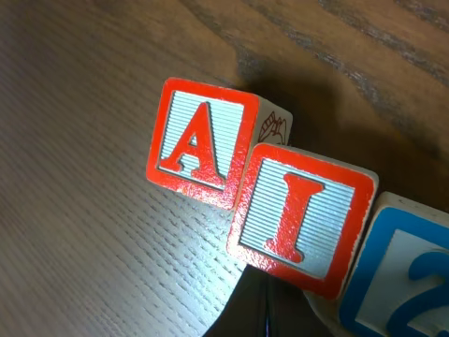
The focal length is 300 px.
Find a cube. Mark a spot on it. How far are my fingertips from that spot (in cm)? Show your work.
Where the fingertips would meet: pixel (262, 278), depth ≈ 9.5 cm
Cube: pixel (308, 192), depth ≈ 6.9 cm
Ahead = object depth - fingertip depth = 6.9 - 9.5 = -2.6 cm
Right of the fingertips ≈ 1.0 cm
Down from the fingertips ≈ -2.9 cm
Distance = √(ahead² + right² + down²) = √((-2.6)² + 1.0² + (-2.9)²) = 4.0 cm
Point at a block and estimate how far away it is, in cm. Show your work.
Location: (216, 120)
Edges: (205, 201), (230, 90)
Size in the image = √((230 - 205)² + (201 - 90)²) = 114 px
True size ≈ 2.9 cm
Distance = focal length × true size / size in the image = 300 × 2.9 / 114 = 7.6 cm
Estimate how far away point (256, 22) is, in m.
0.106
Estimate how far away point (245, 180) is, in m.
0.075
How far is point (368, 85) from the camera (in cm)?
9.3
